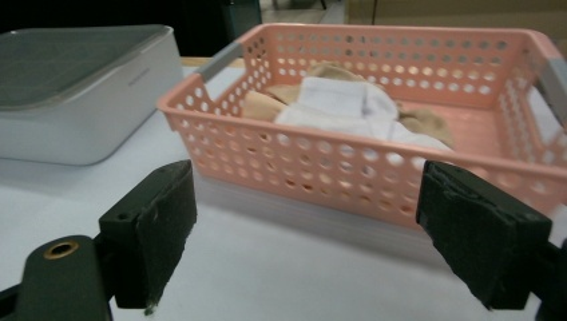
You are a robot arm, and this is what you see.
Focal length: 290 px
Less than 40 centimeters between the lens and pixel <542, 159>? (Y/N)
Y
Where along the depth axis is pixel <441, 50>, counting from the camera in centimetres?
~30.6 centimeters
Check: pixel <206, 110> nearer than 12 centimeters to camera? (Y/N)
N
What's farther from the viewpoint: pixel <471, 62> or pixel <499, 161>?
Pixel <471, 62>
